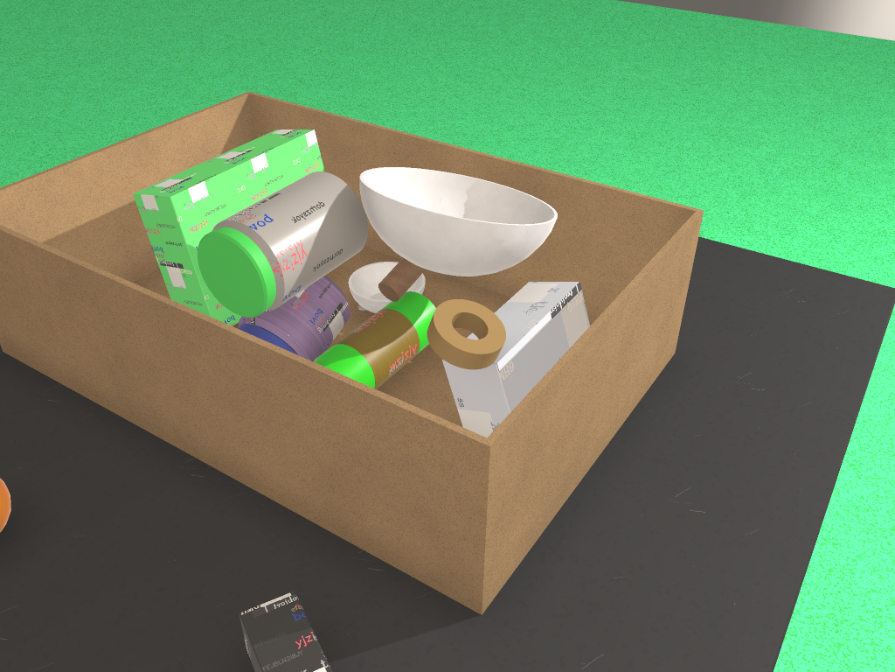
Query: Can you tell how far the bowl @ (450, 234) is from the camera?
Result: around 724 mm
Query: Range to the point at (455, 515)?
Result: around 586 mm
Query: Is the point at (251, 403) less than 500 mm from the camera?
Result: no
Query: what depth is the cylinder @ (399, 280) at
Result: around 856 mm
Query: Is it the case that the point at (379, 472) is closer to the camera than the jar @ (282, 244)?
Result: yes
